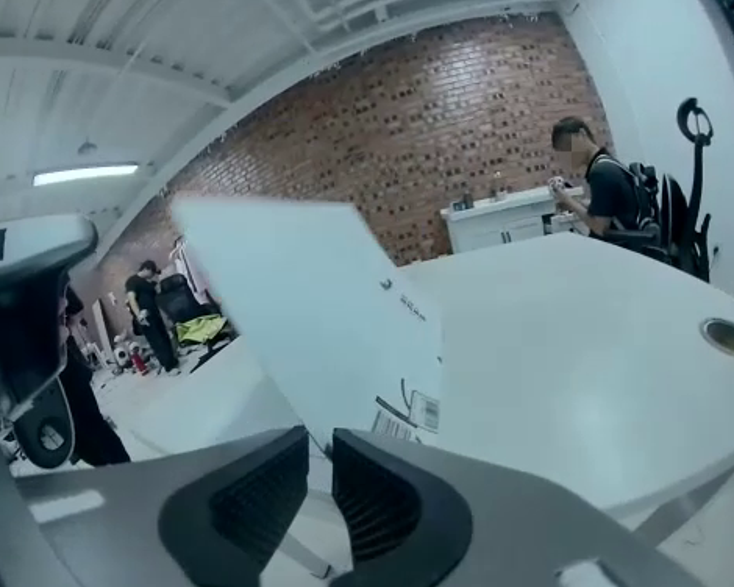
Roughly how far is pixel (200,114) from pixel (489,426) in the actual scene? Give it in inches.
about 134.5in
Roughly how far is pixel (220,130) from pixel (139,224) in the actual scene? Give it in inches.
about 87.0in
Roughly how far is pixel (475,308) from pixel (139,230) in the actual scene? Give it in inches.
about 180.2in
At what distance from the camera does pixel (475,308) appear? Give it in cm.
about 28.9cm
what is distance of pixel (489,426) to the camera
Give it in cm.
about 13.6cm
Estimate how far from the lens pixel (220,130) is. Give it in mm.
about 2014mm
